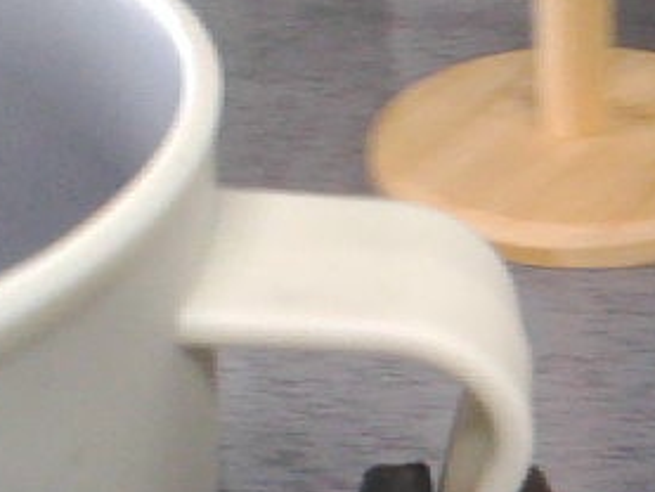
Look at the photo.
- deeper of pixel x=521, y=69 and pixel x=599, y=266: Pixel x=521, y=69.
- measured distance pixel x=169, y=448 to pixel x=426, y=39: 0.39 m.
- viewer distance to pixel x=169, y=448: 0.09 m.
- camera distance pixel x=426, y=39 minus pixel x=48, y=360: 0.39 m.
